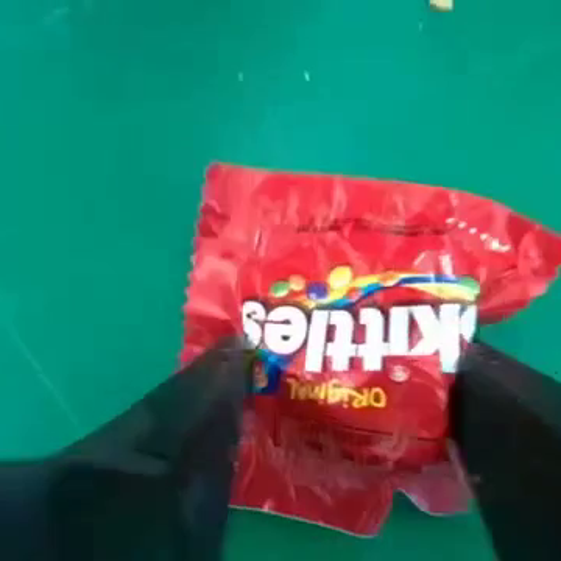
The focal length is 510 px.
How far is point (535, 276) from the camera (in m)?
0.096
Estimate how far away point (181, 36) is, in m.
0.134
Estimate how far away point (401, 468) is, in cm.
9.0
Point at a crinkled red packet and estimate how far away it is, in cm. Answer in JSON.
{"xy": [357, 270], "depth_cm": 9.1}
